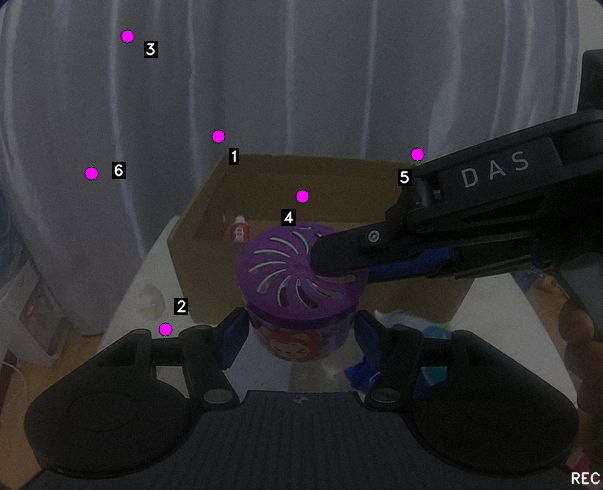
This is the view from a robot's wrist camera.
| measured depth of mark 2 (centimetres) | 27.5 |
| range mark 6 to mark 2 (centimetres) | 43.6 |
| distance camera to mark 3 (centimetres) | 32.1 |
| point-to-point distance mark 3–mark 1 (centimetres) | 27.9 |
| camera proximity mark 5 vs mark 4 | mark 4 |
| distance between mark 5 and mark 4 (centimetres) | 25.8 |
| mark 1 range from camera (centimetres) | 50.7 |
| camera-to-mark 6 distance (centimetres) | 46.6 |
